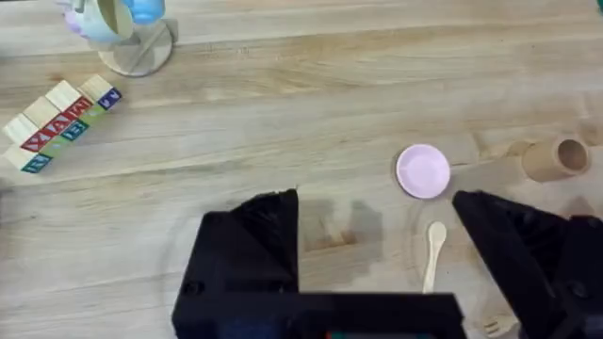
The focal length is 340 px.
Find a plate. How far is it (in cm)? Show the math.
Position in the image: (421, 169)
Edge pixels: (393, 171), (450, 171)
Apparent size = 450 - 393 = 57 px
Real size ≈ 7.0 cm
Depth = focal length × real size / apparent size = 340 × 7.0 / 57 = 41.8 cm
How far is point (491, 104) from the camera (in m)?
0.442
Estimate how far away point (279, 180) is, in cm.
37.5
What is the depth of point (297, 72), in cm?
41.1
